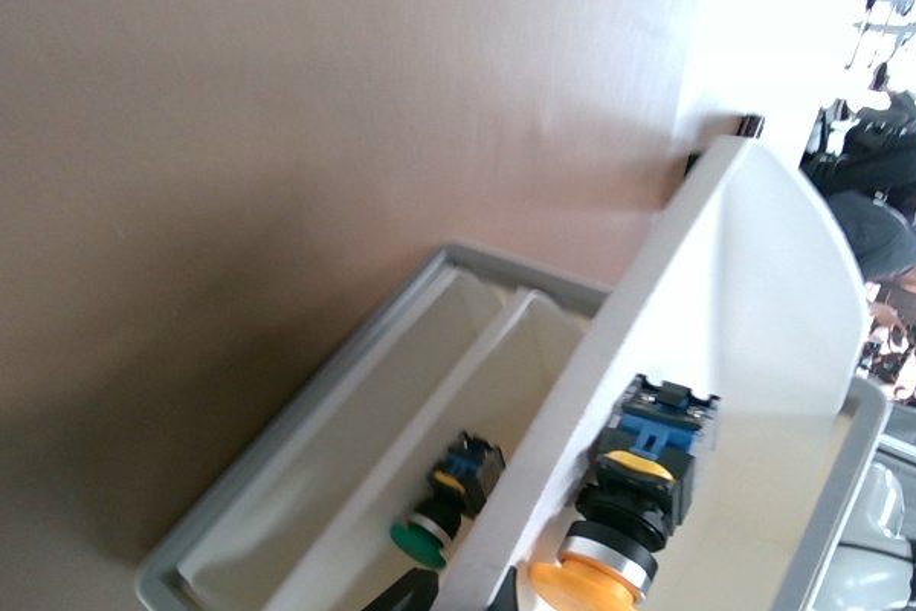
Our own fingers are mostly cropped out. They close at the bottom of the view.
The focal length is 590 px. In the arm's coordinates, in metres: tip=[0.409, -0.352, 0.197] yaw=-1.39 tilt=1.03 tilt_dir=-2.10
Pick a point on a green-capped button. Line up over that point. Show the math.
Green-capped button: pixel (435, 512)
Spot straight below the gripper: (106, 336)
Gap right in the image ~ 0.092 m
Gap up in the image ~ -0.138 m
Image right, in the arm's axes = (cos(yaw), sin(yaw)) = (cos(-1.39), sin(-1.39)) = (0.180, -0.984)
Image up, in the arm's axes = (-sin(yaw), cos(yaw)) = (0.984, 0.180)
Move = gap right * image right + gap up * image up = 0.092 * (0.180, -0.984) + (-0.138) * (0.984, 0.180) = (-0.119, -0.115) m
Goal = tip + move = (0.409, -0.352) + (-0.119, -0.115) = (0.290, -0.467) m
Length of the move = sqrt((-0.119)**2 + (-0.115)**2) = 0.165 m
Lined up before moving (within 0.02 m)? 0.165 >= 0.02, so no
